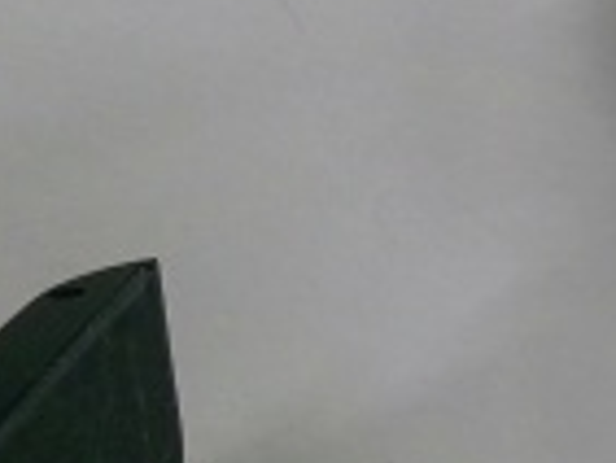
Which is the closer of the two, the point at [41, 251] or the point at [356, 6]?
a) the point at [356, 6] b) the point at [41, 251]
b

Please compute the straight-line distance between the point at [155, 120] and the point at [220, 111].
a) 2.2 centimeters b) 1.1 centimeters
b

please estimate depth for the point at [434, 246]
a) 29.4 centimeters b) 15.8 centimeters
b

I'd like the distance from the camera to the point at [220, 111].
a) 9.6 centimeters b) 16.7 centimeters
b

